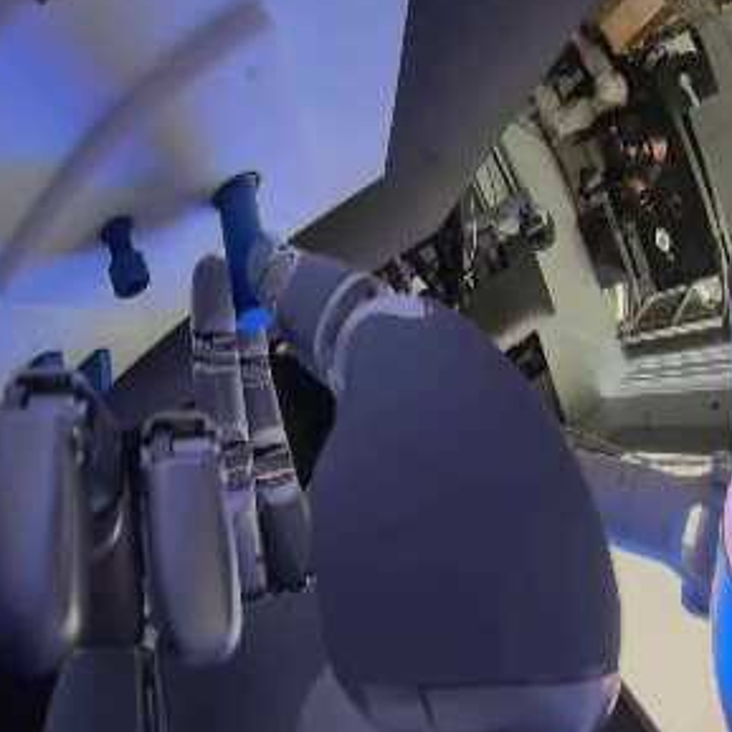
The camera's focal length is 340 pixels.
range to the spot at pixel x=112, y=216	8.9 cm
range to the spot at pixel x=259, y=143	11.6 cm
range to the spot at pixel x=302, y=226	22.2 cm
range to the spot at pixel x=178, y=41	6.1 cm
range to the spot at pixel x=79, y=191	7.2 cm
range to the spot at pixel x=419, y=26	11.5 cm
